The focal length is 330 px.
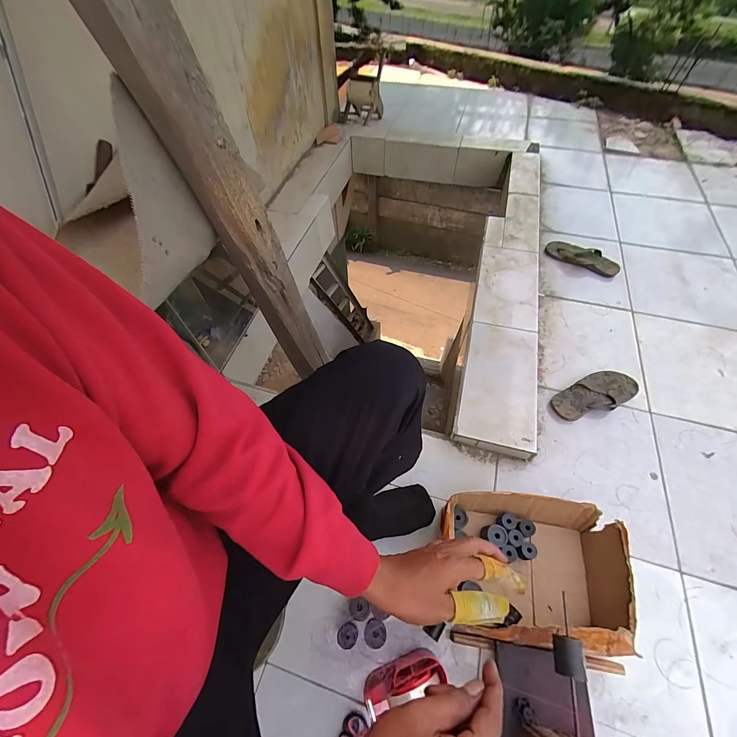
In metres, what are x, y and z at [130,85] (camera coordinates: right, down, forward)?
(-0.373, -0.443, 0.520)

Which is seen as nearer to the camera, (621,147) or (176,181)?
(176,181)

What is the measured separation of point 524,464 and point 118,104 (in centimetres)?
107.0

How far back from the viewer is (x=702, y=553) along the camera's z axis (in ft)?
2.38

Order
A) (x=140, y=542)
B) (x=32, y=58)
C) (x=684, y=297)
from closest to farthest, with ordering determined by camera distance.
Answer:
(x=140, y=542) < (x=32, y=58) < (x=684, y=297)

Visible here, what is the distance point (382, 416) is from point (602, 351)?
0.92 meters

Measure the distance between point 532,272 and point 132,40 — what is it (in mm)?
1136

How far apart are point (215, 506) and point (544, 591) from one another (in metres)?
0.71

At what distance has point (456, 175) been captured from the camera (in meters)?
1.72

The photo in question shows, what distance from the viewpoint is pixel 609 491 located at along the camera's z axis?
0.80 m

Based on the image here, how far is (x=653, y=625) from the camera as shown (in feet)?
2.15

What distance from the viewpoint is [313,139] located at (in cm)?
177.3

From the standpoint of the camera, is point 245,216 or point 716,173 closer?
point 245,216

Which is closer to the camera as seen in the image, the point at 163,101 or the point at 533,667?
the point at 163,101

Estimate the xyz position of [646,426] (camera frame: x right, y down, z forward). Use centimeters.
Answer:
(74.2, 15.5, 88.7)

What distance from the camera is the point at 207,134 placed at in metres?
0.57

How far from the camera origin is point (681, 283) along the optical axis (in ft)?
3.83

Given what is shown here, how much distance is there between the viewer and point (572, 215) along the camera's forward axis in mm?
1386

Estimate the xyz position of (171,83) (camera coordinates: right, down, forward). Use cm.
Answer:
(-30.3, -43.7, 50.9)

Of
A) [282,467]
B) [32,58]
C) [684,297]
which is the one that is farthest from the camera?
[684,297]

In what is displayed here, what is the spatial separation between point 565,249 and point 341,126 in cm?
148.2

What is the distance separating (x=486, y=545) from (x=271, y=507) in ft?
0.94

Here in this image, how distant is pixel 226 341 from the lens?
101.4 centimetres
